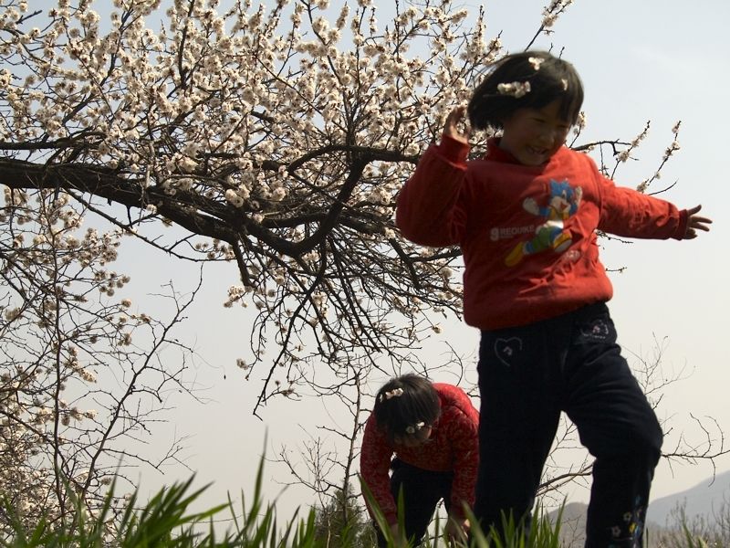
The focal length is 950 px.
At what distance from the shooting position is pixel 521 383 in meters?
2.53

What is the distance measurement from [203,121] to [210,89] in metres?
0.42

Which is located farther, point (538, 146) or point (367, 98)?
point (367, 98)

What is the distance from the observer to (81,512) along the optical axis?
6.95 feet

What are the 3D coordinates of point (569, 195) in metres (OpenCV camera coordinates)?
(0.59, -0.22, 2.72)

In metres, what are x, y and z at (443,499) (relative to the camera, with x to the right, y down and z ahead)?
(0.34, 0.96, 4.07)

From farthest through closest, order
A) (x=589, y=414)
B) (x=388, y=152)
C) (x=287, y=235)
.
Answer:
(x=287, y=235), (x=388, y=152), (x=589, y=414)

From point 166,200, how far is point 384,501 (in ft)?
8.96

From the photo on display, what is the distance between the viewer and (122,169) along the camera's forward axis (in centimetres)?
558

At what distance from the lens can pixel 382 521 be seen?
2.08 meters

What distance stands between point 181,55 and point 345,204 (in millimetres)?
1354

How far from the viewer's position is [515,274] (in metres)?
2.61

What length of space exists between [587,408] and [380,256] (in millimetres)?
3906

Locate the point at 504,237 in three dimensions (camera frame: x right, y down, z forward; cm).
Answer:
(39, -10, 266)

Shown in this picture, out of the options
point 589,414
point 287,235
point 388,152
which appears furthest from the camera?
point 287,235

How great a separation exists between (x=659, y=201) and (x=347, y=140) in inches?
93.6

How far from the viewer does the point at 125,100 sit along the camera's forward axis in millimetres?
5574

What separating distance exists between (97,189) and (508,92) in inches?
143

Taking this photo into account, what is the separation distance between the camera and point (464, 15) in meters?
5.59

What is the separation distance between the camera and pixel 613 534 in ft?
7.84

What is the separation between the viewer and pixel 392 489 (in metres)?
4.03

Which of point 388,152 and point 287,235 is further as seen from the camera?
point 287,235
